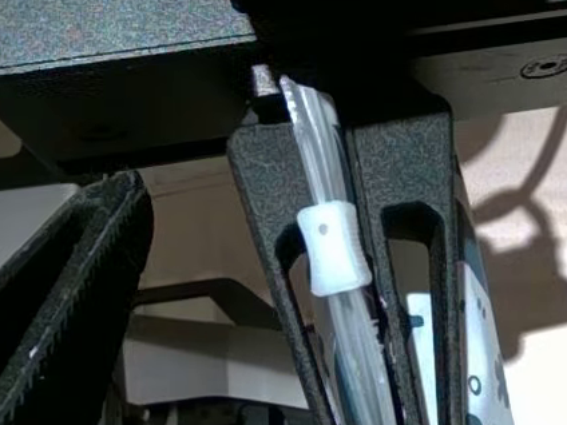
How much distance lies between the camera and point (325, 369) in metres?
0.135

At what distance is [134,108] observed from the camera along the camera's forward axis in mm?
149

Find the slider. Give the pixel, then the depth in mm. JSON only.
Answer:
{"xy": [330, 246], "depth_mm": 127}

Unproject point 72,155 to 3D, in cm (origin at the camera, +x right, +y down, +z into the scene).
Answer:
(-3.8, -1.0, 16.7)

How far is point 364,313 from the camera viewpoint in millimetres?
126

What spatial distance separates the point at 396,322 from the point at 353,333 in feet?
0.039

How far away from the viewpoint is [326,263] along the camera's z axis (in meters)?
0.126

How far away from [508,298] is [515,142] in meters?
0.067

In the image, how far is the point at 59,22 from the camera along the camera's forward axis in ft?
0.436

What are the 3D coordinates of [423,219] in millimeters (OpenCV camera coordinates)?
(23, 1, 141)

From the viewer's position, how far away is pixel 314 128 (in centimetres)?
13.5

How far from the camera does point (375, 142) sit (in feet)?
0.463

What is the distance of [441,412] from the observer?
0.135 metres
